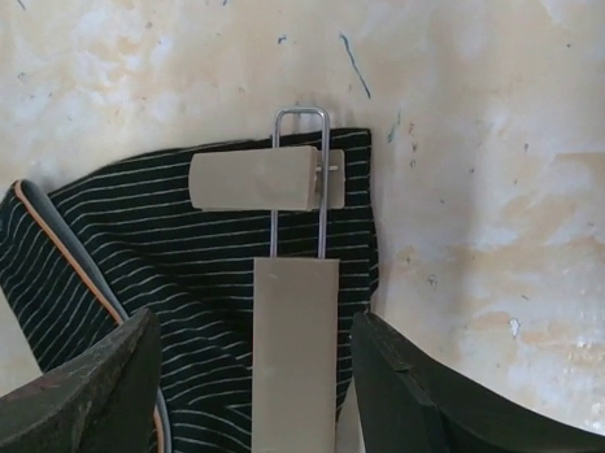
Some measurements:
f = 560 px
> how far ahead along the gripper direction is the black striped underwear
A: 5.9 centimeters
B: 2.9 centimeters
A
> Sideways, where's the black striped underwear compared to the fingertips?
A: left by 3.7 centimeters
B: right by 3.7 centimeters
A
